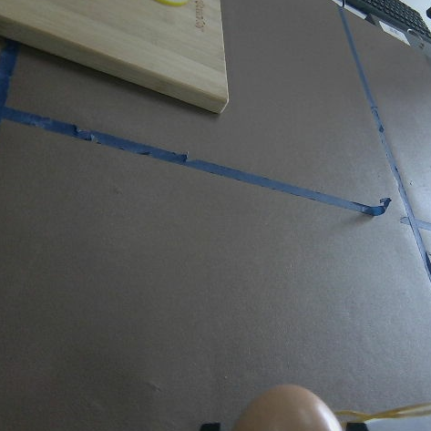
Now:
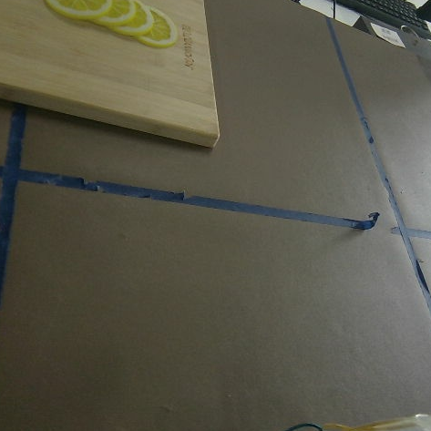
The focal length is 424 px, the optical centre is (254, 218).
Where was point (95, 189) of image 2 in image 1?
[88, 138]
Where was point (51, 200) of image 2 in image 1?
[38, 144]
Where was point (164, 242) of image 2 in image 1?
[162, 204]
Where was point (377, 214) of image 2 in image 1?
[389, 200]
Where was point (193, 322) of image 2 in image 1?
[191, 292]
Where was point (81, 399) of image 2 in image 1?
[58, 366]
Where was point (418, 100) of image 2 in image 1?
[426, 97]
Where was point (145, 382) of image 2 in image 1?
[133, 353]
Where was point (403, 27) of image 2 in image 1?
[409, 31]
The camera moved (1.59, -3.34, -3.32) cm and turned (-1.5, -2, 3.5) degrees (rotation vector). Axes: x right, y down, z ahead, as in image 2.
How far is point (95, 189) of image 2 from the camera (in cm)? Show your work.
In image 1: (88, 138)
Lens distortion: small
Corrected for the turn = (88, 138) rotated by (1.5, 2, -3.5) degrees = (99, 137)
Disparity in y = 137 - 189 = -52 px
Pixels from centre = 137 - 218 = -81 px
Depth = (focal length * move down - pixels from centre * move ahead) / disparity = (424 * (-3.34) - (-81) * (-3.32)) / (-52) = (-1416.16 - 268.92) / (-52) = -1685.08 / (-52) = 32.4 cm
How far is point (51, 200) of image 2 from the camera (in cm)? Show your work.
In image 1: (38, 144)
Lens distortion: small
Corrected for the turn = (38, 144) rotated by (1.5, 2, -3.5) degrees = (51, 147)
Disparity in y = 147 - 200 = -53 px
Pixels from centre = 147 - 218 = -71 px
Depth = (focal length * move down - pixels from centre * move ahead) / disparity = (424 * (-3.34) - (-71) * (-3.32)) / (-53) = (-1416.16 - 235.72) / (-53) = -1651.88 / (-53) = 31.2 cm
